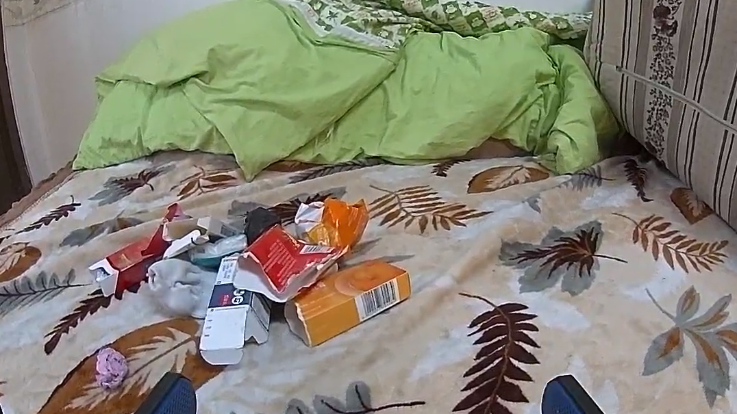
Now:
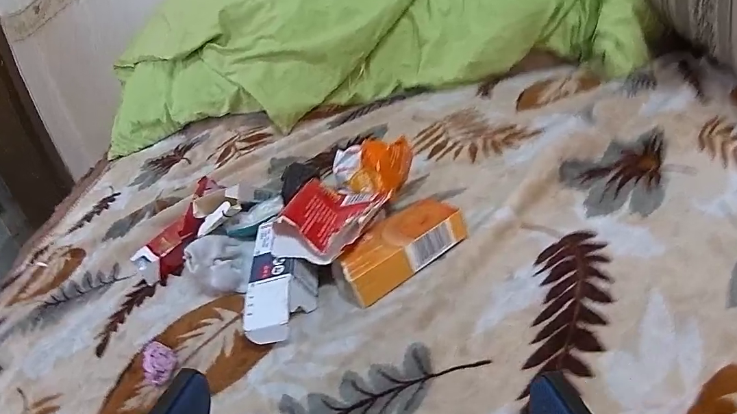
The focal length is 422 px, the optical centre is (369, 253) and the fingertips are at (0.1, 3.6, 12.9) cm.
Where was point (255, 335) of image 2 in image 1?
[210, 355]
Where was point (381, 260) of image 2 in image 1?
[332, 306]
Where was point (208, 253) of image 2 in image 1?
[171, 275]
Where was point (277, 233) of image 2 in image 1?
[240, 267]
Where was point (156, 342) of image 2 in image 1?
[110, 348]
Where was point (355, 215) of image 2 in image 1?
[314, 263]
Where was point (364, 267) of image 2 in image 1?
[315, 310]
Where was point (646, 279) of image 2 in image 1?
[569, 347]
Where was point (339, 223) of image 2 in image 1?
[299, 267]
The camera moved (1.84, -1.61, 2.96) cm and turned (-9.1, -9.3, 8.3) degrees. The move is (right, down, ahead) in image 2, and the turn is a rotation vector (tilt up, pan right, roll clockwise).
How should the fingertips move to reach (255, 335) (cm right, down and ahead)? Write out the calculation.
Same point in image 1: (210, 355)
Lens distortion: too large to triangulate
Depth ≈ 27.0 cm
Right of the camera ≈ -7.6 cm
Down from the camera ≈ 5.5 cm
Offset = (right, down, depth) − fingertips = (-7.6, 5.5, 27.0) − (0.1, 3.6, 12.9) = (-7.7, 1.9, 14.1) cm
Would closing now pinch that exact spot? no
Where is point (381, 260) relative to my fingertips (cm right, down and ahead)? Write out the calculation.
Same point in image 1: (332, 306)
Lens distortion: small
Without the rotation = (332, 306) rotated by (9.1, 9.3, -8.3) degrees = (404, 239)
Parallax in x = 404 − 381 = 23 px
Pixels from centre = 404 − 369 = 35 px
Depth = (focal length × move right − pixels from centre × move ahead) ÷ parallax = (422 × 1.84 − 35 × 2.96) ÷ 23 = (776.48 − 103.6) ÷ 23 = 672.88 ÷ 23 = 29.3 cm
Right of the camera = (x − centre x) × depth ÷ focal length = (381 − 369) × 29.3 ÷ 422 = 0.8 cm
Down from the camera = (y − centre y) × depth ÷ focal length = (260 − 253) × 29.3 ÷ 422 = 0.5 cm
Offset = (right, down, depth) − fingertips = (0.8, 0.5, 29.3) − (0.1, 3.6, 12.9) = (0.7, -3.1, 16.4) cm
Would closing now pinch that exact spot? no
